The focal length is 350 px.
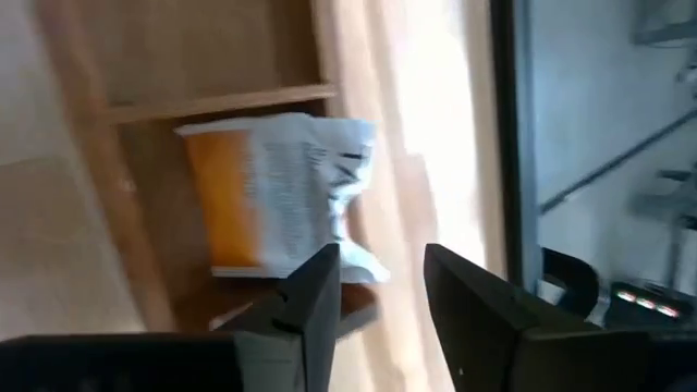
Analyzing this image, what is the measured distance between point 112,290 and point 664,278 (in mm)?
3513

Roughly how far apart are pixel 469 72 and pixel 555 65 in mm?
1714

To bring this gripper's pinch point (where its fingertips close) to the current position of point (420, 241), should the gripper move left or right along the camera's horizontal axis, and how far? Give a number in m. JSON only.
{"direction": "right", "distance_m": 0.034}

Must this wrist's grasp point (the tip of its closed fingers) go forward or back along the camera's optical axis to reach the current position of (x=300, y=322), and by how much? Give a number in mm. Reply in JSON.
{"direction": "back", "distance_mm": 48}

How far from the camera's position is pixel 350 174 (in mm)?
118

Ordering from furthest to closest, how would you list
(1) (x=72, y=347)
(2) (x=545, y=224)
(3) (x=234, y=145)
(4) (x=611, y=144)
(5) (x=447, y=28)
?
(4) (x=611, y=144)
(2) (x=545, y=224)
(5) (x=447, y=28)
(3) (x=234, y=145)
(1) (x=72, y=347)

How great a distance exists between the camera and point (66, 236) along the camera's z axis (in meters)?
0.132

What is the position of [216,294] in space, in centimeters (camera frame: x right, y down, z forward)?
(-5.6, 4.0, 14.6)

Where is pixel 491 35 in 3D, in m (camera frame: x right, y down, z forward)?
(0.091, -0.107, 0.231)

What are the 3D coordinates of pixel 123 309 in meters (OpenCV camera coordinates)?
(-0.096, 0.047, 0.148)

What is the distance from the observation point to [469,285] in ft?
0.248

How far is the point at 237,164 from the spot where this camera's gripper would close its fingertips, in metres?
0.066

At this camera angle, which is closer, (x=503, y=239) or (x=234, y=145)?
(x=234, y=145)

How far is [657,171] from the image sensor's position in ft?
8.441

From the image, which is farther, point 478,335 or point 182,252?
point 182,252

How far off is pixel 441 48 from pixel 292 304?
0.194m

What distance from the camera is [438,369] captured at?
0.265m

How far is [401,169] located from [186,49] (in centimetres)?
12.8

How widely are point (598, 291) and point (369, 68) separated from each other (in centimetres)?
28.3

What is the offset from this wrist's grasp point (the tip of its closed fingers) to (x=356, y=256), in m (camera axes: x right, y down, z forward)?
(-0.009, 0.002, 0.016)

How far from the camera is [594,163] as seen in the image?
79.87 inches

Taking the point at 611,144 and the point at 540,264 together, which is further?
the point at 611,144

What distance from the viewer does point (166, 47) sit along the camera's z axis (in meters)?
0.130

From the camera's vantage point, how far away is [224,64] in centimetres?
14.2

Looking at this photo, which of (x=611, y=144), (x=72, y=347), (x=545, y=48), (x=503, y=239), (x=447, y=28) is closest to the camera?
(x=72, y=347)

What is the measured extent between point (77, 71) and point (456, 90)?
0.195m

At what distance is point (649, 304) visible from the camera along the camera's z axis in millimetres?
2187
